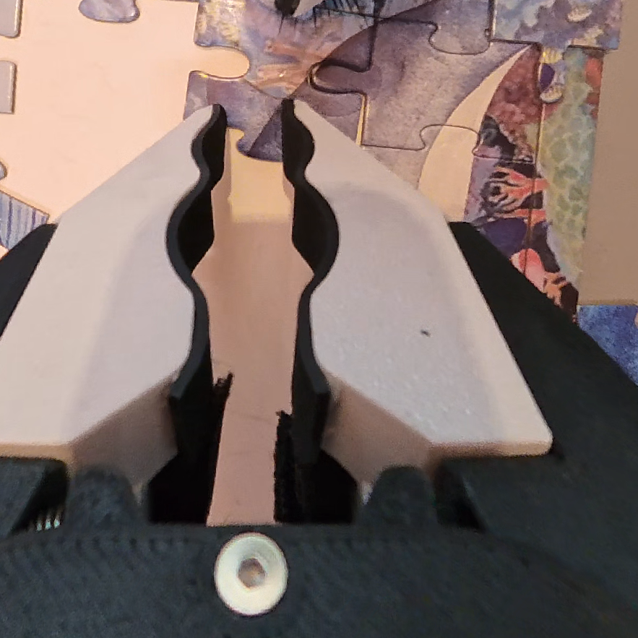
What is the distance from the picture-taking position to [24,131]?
0.461 feet

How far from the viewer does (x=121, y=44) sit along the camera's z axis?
137mm

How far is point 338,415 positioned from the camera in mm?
75

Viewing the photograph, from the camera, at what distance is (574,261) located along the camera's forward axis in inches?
6.56

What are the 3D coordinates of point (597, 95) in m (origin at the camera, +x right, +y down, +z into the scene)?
(0.074, -0.061, 0.155)

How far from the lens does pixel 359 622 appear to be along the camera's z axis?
5.5 centimetres

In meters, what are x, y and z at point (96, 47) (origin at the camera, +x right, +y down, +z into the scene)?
(-0.059, -0.071, 0.136)

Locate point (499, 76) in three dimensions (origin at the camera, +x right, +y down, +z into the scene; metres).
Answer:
(0.048, -0.066, 0.151)

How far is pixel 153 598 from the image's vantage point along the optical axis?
0.054 metres

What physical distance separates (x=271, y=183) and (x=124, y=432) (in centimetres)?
9.6

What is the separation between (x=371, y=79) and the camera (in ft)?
0.481

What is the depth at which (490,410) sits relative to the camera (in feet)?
0.242

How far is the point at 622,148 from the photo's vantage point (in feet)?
0.524
